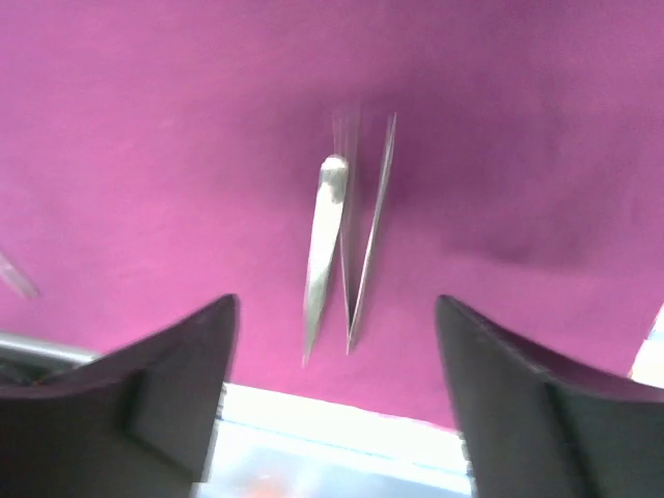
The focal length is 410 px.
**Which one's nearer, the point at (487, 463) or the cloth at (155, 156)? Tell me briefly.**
The point at (487, 463) is closest.

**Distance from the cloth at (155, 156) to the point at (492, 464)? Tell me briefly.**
Roughly 17.2 cm in a straight line.

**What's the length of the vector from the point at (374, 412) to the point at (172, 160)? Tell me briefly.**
About 19.9 cm.

